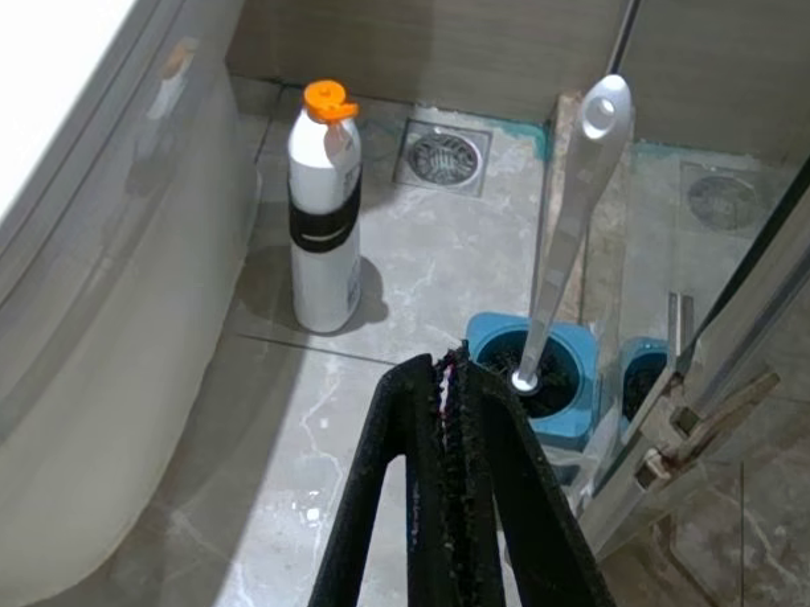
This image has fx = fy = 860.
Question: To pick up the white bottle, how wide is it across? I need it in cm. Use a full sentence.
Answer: The breadth of the white bottle is about 5.4 cm.

